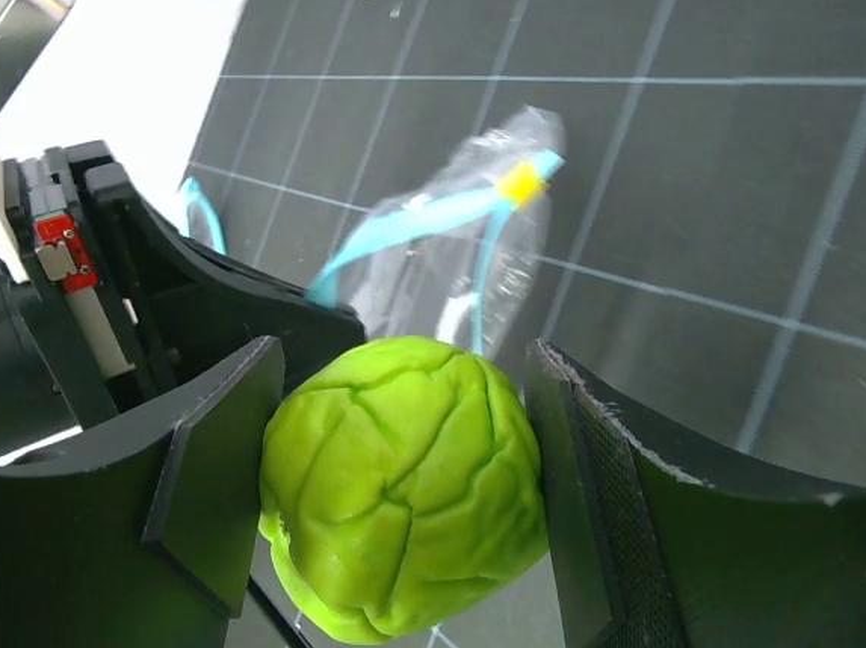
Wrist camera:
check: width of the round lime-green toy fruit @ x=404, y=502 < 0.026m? No
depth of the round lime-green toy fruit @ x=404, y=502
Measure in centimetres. The round lime-green toy fruit @ x=404, y=502 sits about 10.7cm away.
